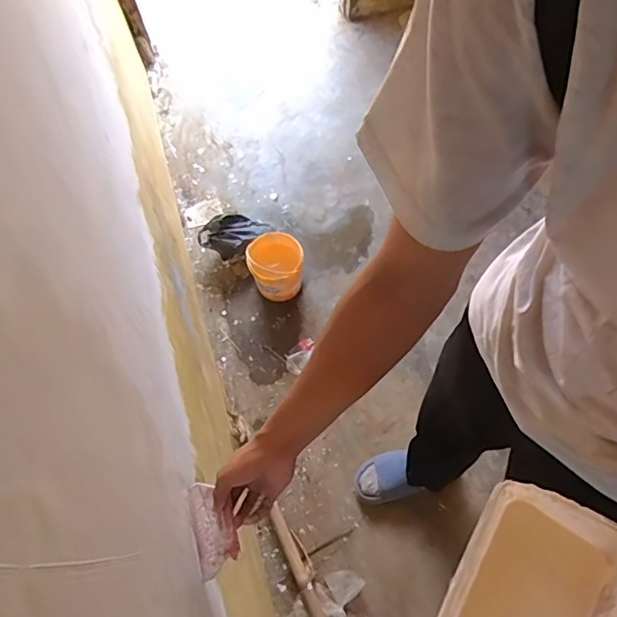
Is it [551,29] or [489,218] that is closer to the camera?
[551,29]

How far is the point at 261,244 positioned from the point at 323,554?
823mm

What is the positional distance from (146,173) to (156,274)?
13.93 inches

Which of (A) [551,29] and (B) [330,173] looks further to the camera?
(B) [330,173]

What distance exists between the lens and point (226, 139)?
1.768 m

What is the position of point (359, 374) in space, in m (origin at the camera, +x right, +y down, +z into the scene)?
(0.052, 0.067, 0.503)

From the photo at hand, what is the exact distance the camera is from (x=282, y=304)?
1.539 meters

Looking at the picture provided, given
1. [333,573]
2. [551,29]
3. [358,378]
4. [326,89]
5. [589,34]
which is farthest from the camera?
[326,89]

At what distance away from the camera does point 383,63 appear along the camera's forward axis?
2013 mm

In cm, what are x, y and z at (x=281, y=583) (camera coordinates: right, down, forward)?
(-6.2, 67.3, 121.5)

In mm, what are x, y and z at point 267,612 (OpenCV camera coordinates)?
(-95, 730, 1190)

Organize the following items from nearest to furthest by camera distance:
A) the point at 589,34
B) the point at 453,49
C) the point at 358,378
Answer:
the point at 589,34
the point at 453,49
the point at 358,378

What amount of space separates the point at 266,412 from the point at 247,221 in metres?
0.576

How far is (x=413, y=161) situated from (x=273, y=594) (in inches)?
46.67

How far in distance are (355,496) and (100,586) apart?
103.5cm

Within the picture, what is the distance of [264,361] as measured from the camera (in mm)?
1462

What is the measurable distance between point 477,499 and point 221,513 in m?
0.910

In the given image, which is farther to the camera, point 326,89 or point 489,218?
point 326,89

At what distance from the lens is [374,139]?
1.196ft

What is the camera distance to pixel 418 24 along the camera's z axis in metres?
0.299

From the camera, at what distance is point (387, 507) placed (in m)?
1.279

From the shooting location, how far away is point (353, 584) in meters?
1.202

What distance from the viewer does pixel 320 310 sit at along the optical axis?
152.5 cm
